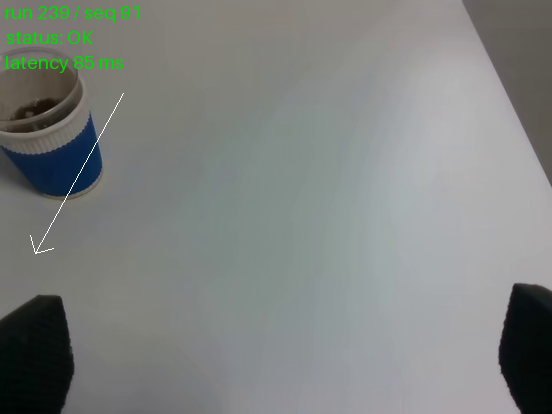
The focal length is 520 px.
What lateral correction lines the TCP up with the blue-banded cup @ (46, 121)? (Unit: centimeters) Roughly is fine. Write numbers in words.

Left by fifteen centimetres

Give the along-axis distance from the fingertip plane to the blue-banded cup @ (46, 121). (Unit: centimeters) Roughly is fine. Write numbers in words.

Twenty-four centimetres

